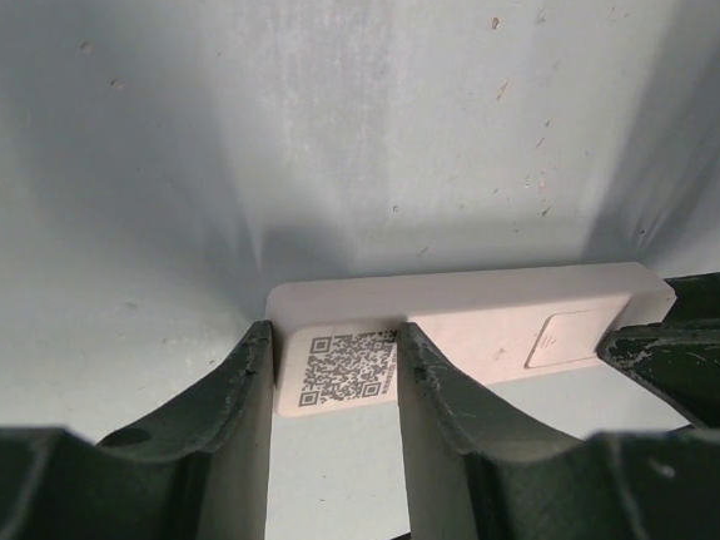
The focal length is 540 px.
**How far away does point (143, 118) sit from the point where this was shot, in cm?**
11

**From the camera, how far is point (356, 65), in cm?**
12

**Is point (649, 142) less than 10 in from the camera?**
Yep.

